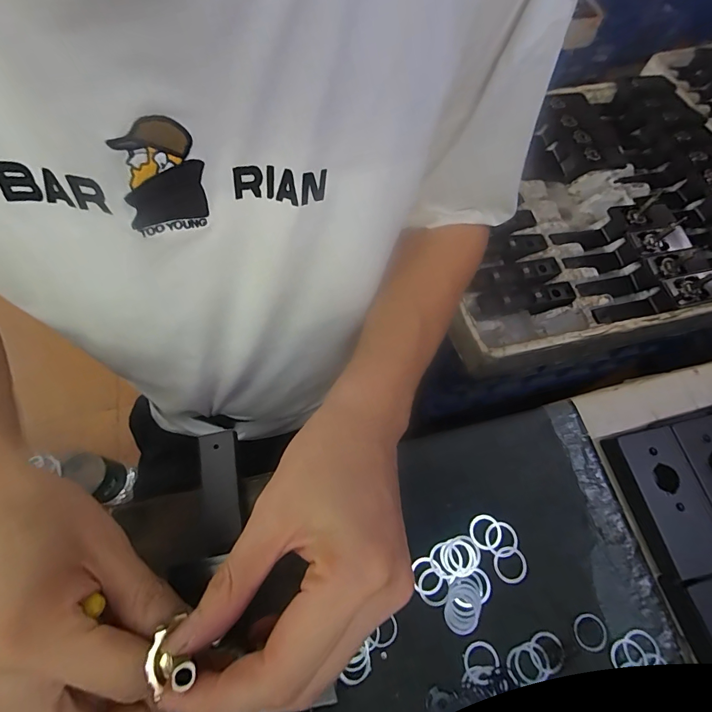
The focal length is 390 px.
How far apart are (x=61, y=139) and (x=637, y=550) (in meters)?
0.453

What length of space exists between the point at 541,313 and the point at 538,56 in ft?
1.397

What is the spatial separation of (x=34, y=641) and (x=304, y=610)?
108 mm

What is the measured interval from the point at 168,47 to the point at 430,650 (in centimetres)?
38.2

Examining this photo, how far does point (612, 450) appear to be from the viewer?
0.338 meters

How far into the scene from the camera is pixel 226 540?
0.904 ft

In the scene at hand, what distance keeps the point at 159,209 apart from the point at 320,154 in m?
0.088

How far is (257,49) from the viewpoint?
167mm

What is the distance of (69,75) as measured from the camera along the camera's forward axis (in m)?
0.151

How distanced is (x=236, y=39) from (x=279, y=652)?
24.1cm

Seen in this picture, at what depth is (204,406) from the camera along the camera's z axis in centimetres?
39.5

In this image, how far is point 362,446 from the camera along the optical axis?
194mm

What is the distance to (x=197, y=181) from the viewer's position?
0.666 ft

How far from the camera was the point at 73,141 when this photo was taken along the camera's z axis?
0.554 feet

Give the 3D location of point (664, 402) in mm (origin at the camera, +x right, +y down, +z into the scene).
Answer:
(285, 43, 365)

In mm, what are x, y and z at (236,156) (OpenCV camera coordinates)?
(-60, -101, 199)

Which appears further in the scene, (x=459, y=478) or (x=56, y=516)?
(x=459, y=478)

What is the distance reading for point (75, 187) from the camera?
18.6 cm

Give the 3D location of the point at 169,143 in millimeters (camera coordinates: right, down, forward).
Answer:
(-87, -99, 183)

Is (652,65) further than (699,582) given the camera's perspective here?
Yes

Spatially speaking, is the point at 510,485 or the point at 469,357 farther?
the point at 469,357

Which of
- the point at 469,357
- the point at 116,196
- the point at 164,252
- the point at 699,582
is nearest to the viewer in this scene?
the point at 116,196

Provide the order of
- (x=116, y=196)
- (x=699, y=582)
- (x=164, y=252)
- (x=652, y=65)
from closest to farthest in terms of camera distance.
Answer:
1. (x=116, y=196)
2. (x=164, y=252)
3. (x=699, y=582)
4. (x=652, y=65)
